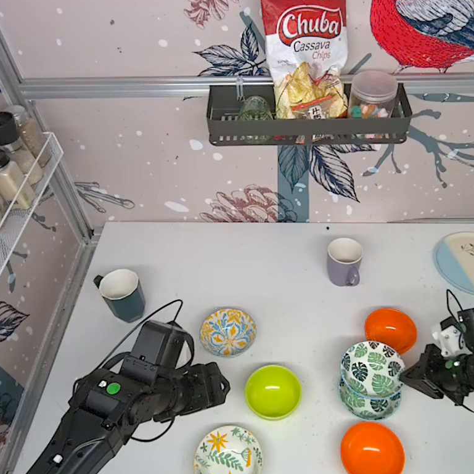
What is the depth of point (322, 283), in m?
1.135
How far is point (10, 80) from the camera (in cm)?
91.3
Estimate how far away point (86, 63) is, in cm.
92.5
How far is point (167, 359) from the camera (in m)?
0.607
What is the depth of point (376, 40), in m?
0.920
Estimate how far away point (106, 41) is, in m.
0.899
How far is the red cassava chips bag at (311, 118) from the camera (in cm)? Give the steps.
Endpoints: (275, 118), (347, 117)
Actual span ≈ 15.0 cm
Span in the image = √((347 - 275)² + (118 - 117)²) = 72 px
Focal length ≈ 450 px
Depth = focal length × actual span / span in the image = 450 × 15.0 / 72 = 93.8 cm
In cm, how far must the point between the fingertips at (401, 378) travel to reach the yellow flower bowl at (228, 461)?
35.5
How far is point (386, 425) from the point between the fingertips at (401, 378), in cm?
10.1
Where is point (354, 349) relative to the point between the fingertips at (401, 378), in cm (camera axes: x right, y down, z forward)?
-8.0, -4.6, 4.4
